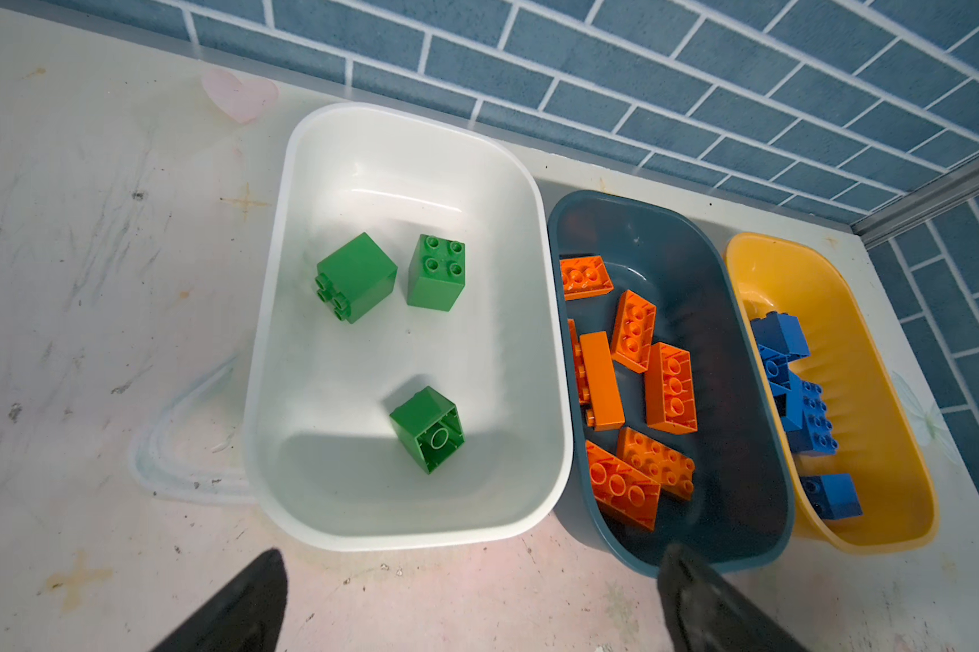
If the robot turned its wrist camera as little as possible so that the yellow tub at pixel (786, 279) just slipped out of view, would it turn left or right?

left

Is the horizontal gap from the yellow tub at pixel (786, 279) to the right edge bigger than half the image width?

no

